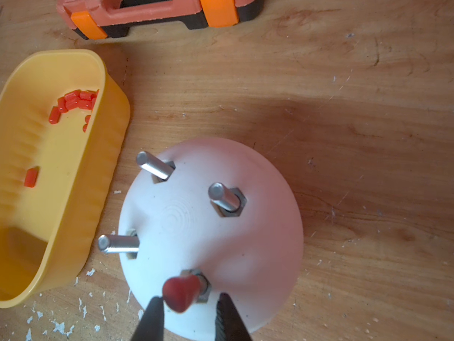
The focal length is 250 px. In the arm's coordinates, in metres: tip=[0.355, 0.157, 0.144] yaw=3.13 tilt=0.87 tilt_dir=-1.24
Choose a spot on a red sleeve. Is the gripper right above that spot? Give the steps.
Red sleeve: pixel (180, 291)
Going straight down, the gripper lands at: (200, 305)
Error right in the image ≈ 0.001 m
Error up in the image ≈ 0.007 m
Image right, in the arm's axes = (cos(yaw), sin(yaw)) = (cos(3.13), sin(3.13)) = (-1.000, 0.012)
Image up, in the arm's axes = (-sin(yaw), cos(yaw)) = (-0.012, -1.000)
Move = error right × image right + error up × image up = 0.001 × (-1.000, 0.012) + 0.007 × (-0.012, -1.000) = (-0.001, -0.007) m
Target = tip + move = (0.355, 0.157) + (-0.001, -0.007) = (0.354, 0.150) m
Distance to move = √((-0.001)² + (-0.007)²) = 0.007 m
Lined up (within 0.02 m)? 0.007 < 0.02, so yes
